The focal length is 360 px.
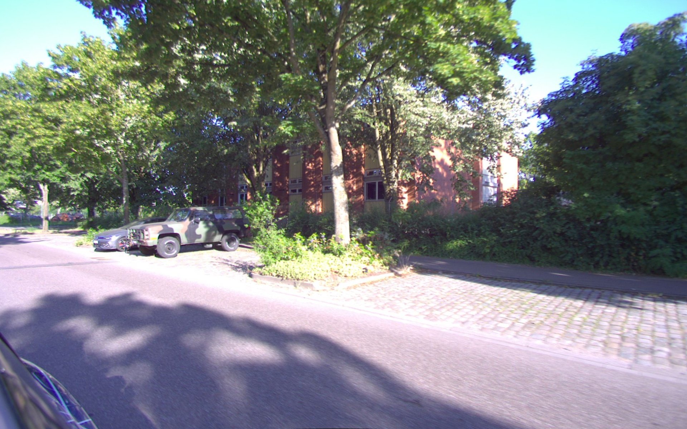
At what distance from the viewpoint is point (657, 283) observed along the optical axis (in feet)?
26.5

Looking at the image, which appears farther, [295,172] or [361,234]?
[295,172]

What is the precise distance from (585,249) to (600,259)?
1.64 ft

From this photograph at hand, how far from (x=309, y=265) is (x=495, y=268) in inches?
228

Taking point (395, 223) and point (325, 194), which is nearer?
point (395, 223)

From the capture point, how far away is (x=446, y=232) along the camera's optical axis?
12805 millimetres

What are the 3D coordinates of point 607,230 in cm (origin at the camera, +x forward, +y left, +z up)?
(953, -719, -44)

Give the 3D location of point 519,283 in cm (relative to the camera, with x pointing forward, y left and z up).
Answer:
(853, -434, -163)

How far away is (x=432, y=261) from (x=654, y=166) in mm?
6284

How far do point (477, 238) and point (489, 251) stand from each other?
89 centimetres

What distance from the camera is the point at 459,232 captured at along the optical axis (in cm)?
1295

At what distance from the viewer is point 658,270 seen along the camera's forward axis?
8.90 metres

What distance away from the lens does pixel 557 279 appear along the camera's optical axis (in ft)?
28.6

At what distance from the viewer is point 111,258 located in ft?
47.7

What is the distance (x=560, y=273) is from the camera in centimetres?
959

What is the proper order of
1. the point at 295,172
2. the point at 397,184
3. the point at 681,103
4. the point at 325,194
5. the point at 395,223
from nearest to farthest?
the point at 681,103
the point at 395,223
the point at 397,184
the point at 325,194
the point at 295,172

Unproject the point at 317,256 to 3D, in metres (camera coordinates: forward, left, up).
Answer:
(9.33, 0.53, -1.10)

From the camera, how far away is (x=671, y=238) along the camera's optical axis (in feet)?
28.9

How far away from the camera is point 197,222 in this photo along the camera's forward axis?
47.0 ft

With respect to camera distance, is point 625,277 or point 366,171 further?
point 366,171

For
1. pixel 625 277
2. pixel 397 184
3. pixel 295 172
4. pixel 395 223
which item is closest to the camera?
pixel 625 277

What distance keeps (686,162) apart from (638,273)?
288 centimetres

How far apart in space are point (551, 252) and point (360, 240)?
5.74m
